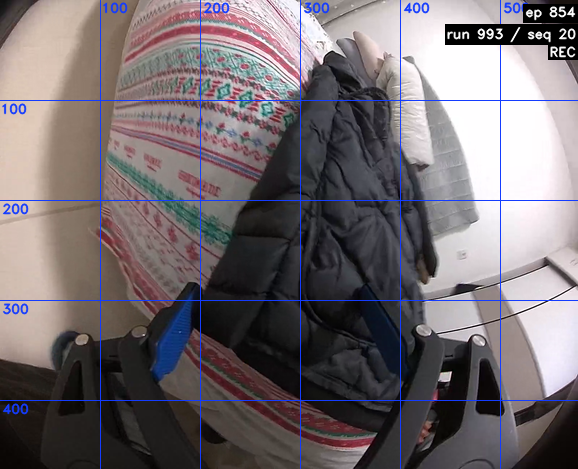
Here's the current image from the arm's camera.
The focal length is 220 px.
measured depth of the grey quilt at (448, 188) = 172 centimeters.
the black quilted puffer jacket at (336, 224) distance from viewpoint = 13 centimeters.
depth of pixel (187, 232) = 16 centimeters.
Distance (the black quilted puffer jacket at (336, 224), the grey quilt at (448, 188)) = 229 centimeters.
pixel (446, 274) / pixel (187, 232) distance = 265 centimeters.
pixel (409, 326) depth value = 7 centimeters.
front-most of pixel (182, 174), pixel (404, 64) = Pixel (182, 174).
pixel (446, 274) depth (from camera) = 194 centimeters.
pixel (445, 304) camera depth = 180 centimeters.
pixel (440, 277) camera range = 200 centimeters.
